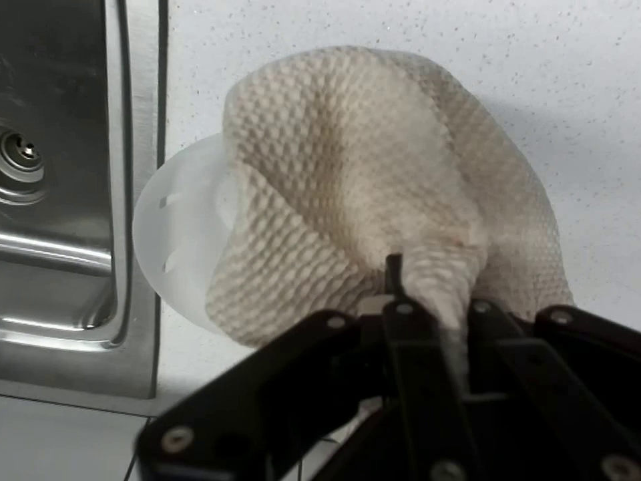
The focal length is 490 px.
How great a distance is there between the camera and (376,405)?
0.128 metres

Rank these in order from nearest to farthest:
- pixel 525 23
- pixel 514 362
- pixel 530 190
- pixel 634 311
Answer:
pixel 514 362 < pixel 530 190 < pixel 525 23 < pixel 634 311

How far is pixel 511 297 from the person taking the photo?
166mm

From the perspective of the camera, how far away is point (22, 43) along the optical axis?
487 mm

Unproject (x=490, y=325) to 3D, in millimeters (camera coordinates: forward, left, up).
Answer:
(121, -42, -21)

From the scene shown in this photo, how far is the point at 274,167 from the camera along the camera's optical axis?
0.163 meters

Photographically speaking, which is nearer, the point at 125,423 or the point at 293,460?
the point at 293,460

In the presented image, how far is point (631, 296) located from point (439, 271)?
471 mm

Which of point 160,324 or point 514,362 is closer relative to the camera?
point 514,362

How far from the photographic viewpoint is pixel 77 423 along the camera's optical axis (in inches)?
22.21

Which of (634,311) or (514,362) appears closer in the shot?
(514,362)

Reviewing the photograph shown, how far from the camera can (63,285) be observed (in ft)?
1.895

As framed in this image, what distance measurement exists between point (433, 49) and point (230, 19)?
0.165 metres

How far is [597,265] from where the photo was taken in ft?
1.609

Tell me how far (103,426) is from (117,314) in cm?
14.0

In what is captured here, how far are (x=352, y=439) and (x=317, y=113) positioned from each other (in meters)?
0.111

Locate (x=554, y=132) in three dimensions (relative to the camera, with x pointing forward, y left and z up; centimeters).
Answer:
(42.4, -20.3, 9.4)

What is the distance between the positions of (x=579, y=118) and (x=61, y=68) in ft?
1.613

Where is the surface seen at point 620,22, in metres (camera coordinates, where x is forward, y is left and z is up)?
(0.377, -0.232, 0.169)

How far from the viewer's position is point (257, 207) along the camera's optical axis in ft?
0.528

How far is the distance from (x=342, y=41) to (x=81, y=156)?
1.070 ft

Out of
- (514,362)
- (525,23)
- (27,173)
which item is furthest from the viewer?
(27,173)

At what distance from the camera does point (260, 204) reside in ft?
0.528
